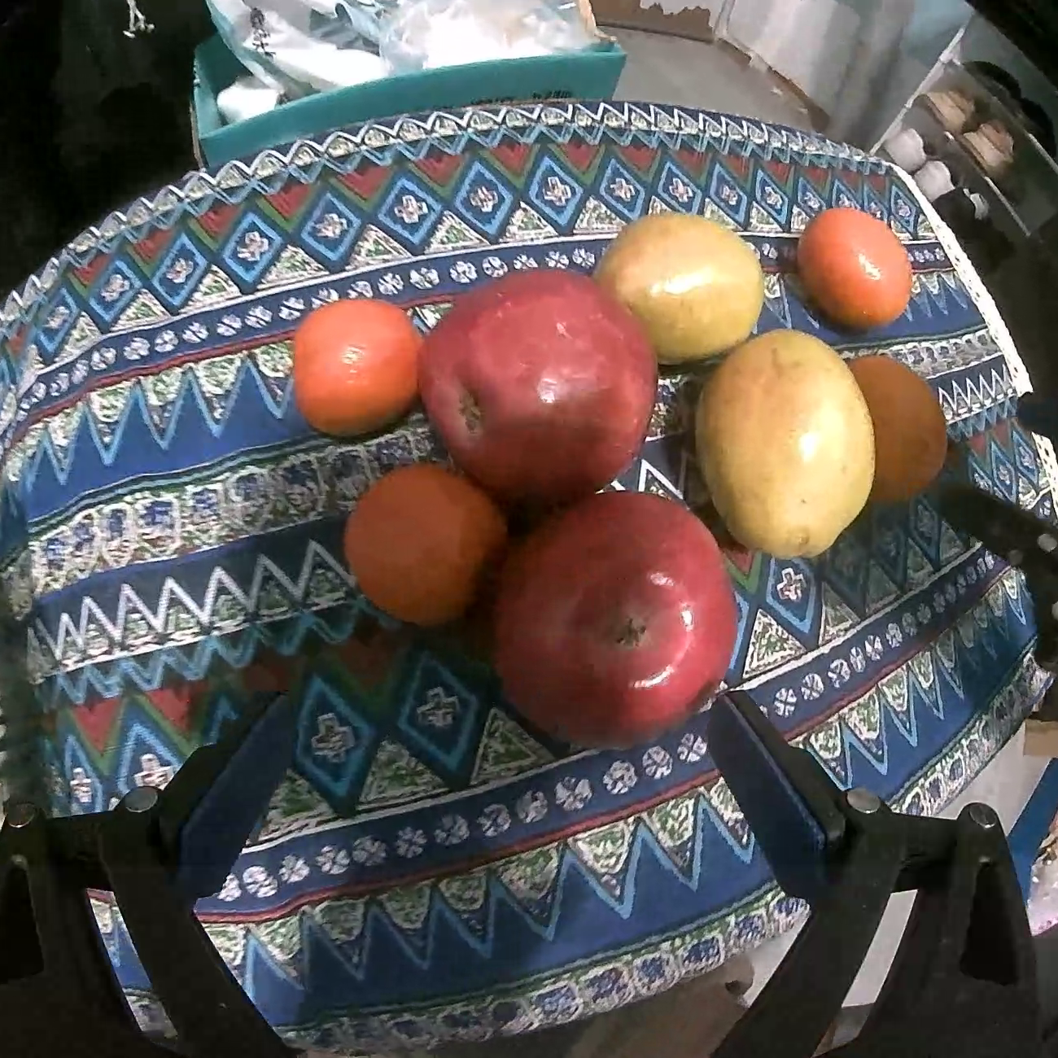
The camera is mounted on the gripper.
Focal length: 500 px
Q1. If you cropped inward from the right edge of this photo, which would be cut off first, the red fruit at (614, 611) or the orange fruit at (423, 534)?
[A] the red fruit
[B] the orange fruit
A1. A

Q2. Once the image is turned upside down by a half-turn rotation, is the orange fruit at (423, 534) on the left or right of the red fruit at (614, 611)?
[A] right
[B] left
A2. A

